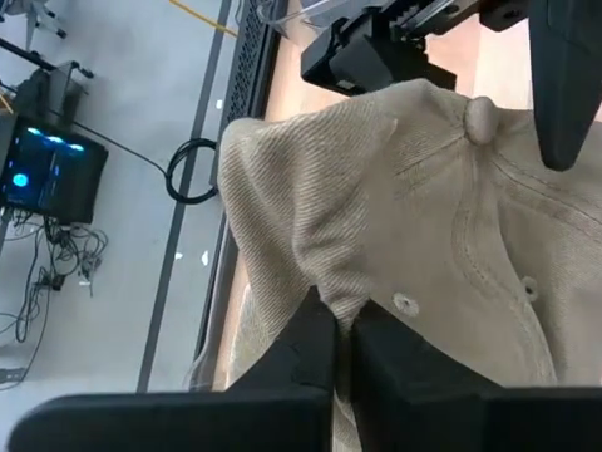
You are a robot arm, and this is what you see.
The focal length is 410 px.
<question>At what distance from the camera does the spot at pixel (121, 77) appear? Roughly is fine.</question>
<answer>Somewhere near 238cm.</answer>
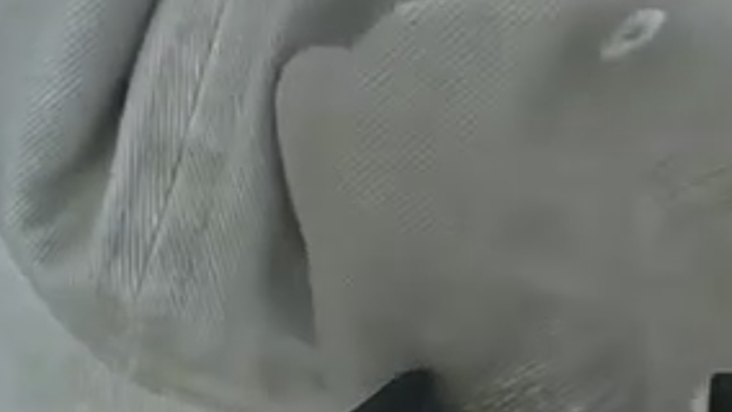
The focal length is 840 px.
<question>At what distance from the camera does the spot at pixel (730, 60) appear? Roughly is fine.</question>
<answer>Somewhere near 12cm.</answer>
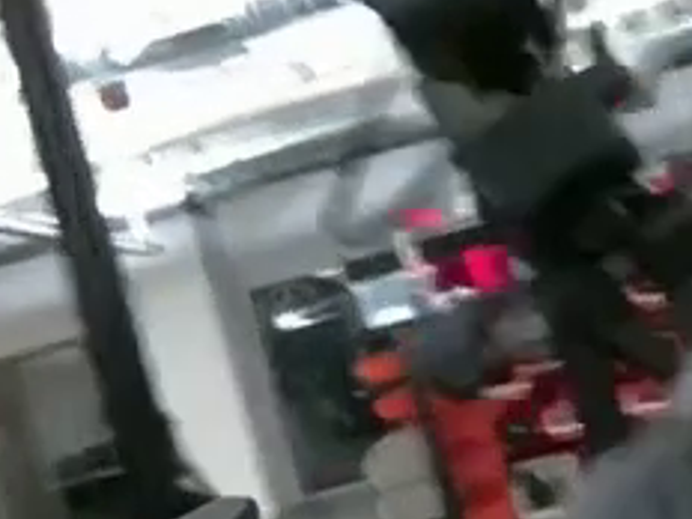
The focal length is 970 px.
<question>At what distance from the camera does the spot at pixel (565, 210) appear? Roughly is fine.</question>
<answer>Somewhere near 37cm.</answer>
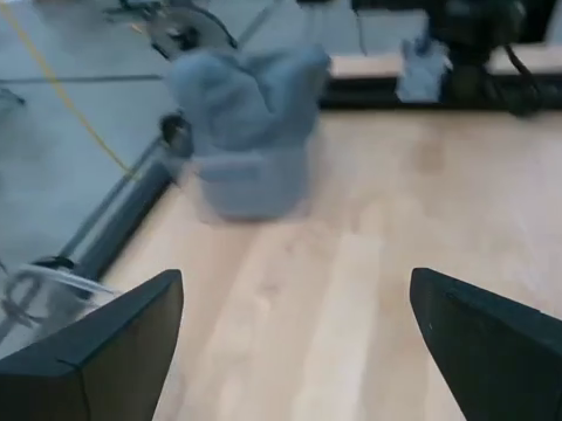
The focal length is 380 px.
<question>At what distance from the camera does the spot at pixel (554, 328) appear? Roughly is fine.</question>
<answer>Somewhere near 7cm.</answer>
